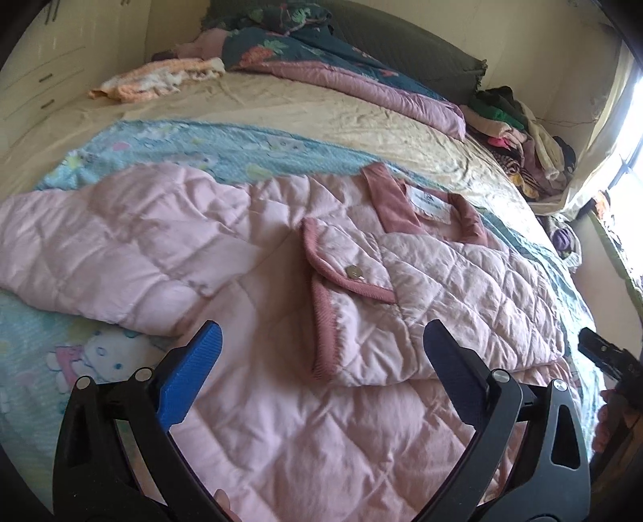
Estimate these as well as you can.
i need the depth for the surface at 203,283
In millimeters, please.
It's roughly 169 mm from the lens.
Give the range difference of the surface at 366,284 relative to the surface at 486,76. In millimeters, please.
Estimated -1094 mm.
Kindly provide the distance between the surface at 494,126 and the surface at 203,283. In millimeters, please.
Around 1767 mm, point to point.
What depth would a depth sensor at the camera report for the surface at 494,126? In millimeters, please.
1135 mm from the camera.
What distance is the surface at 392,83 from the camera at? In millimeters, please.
911 mm, roughly.
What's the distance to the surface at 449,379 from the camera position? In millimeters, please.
Close to 79 mm.
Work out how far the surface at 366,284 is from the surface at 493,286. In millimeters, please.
My estimate is 168 mm.
